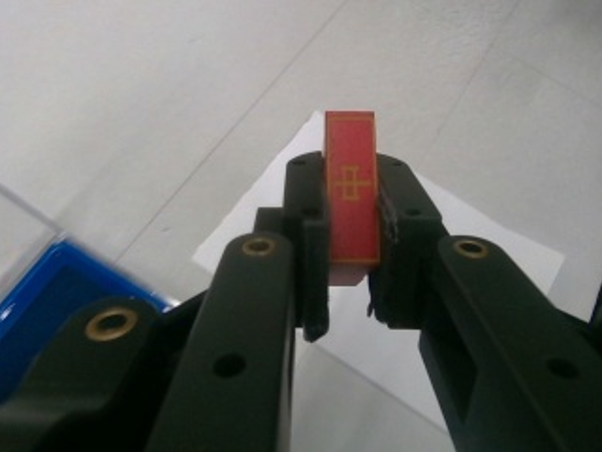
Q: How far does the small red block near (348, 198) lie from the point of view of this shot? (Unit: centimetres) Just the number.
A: 9.1
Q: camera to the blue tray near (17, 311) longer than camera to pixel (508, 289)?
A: Yes
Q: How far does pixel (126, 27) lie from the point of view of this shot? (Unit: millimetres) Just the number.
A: 233
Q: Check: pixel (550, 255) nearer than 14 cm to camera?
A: No
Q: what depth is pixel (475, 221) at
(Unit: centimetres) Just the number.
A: 20.5
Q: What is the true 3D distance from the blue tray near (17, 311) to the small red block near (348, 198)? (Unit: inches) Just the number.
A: 5.6
